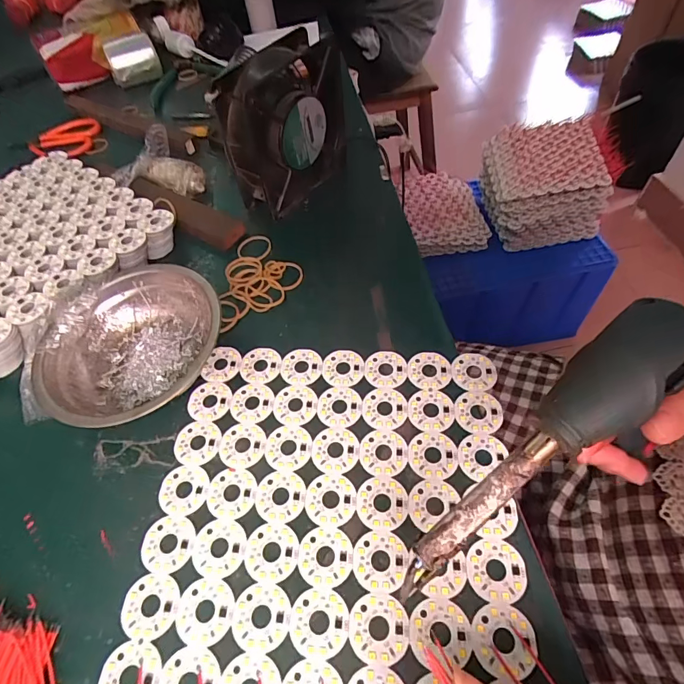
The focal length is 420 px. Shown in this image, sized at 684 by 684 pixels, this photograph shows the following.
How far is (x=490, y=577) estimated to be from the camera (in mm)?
224

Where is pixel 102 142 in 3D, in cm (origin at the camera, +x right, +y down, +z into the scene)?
(-29.5, -24.5, 51.4)

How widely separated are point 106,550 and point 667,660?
35.2 centimetres

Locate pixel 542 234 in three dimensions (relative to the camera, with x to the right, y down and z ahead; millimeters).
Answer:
(475, -256, 993)

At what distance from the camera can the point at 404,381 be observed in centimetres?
29.6

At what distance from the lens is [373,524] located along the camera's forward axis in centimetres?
24.3

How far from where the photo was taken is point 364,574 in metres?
0.229

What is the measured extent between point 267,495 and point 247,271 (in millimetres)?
192

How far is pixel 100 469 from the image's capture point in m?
0.275

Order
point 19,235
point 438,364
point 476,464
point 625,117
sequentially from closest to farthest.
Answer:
point 476,464 < point 438,364 < point 19,235 < point 625,117

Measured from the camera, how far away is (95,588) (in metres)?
0.234

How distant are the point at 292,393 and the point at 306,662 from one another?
0.152 metres

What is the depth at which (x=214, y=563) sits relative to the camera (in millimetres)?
237

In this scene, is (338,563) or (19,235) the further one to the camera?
(19,235)

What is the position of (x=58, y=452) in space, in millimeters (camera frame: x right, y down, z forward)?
(-192, 75, 284)

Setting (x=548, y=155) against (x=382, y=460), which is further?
(x=548, y=155)

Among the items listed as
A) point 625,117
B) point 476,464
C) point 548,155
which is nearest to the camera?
point 476,464

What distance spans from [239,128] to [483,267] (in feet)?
2.610

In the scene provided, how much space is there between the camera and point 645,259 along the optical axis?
140.8 centimetres

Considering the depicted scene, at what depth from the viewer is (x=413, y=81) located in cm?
115.0

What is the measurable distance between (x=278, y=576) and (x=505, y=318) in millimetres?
981

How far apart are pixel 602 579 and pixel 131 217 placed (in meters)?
0.472

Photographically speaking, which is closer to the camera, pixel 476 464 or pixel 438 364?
pixel 476 464
